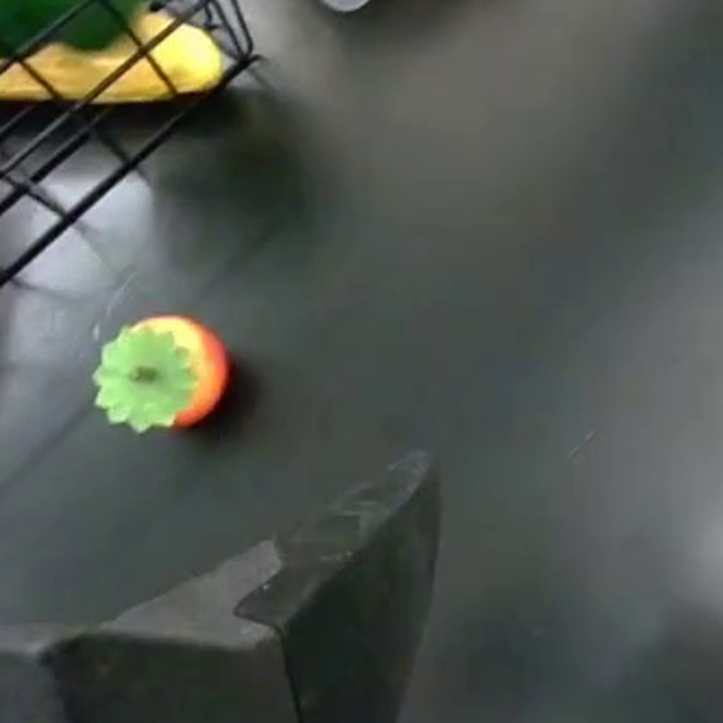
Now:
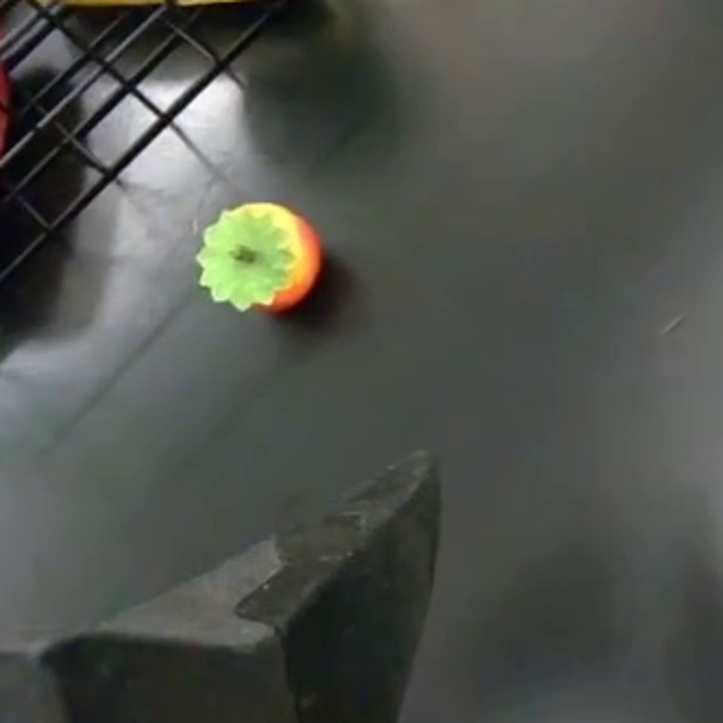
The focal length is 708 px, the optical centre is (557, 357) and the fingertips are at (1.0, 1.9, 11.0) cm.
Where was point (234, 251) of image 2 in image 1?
[132, 373]
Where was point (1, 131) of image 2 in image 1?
out of view
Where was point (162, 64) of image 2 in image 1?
[67, 160]
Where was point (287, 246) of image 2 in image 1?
[190, 365]
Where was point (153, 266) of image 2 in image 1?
[49, 373]
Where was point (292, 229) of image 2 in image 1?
[197, 347]
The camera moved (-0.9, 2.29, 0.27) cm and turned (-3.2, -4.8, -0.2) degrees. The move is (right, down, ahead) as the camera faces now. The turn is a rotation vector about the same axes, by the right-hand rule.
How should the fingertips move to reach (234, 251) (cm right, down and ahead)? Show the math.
Same point in image 1: (132, 373)
Lens distortion: small
Without the rotation = (132, 373) rotated by (3.2, 4.8, 0.2) degrees = (209, 332)
Parallax in y = 332 - 251 = 81 px
Pixels from centre = 332 - 357 = -25 px
Depth = (focal length * move down - pixels from centre * move ahead) / parallax = (708 * 2.29 - (-25) * 0.27) / 81 = (1621.32 - (-6.75)) / 81 = 1628.07 / 81 = 20.1 cm
Right of the camera = (x - centre x) * depth / focal length = (234 - 557) * 20.1 / 708 = -9.2 cm
Down from the camera = (y - centre y) * depth / focal length = (251 - 357) * 20.1 / 708 = -3.0 cm
Offset = (right, down, depth) - fingertips = (-9.2, -3.0, 20.1) - (1.0, 1.9, 11.0) = (-10.2, -4.9, 9.1) cm
Would closing now pinch that exact spot? no
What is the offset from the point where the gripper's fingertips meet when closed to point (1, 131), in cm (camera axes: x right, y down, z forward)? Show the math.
Same point in image 1: out of view, so can't triangulate
Estimated depth ≈ 24.7 cm
Right of the camera ≈ -19.7 cm
Down from the camera ≈ -8.0 cm
Offset = (right, down, depth) - fingertips = (-19.7, -8.0, 24.7) - (1.0, 1.9, 11.0) = (-20.7, -9.9, 13.7) cm
Would closing now pinch that exact spot? no
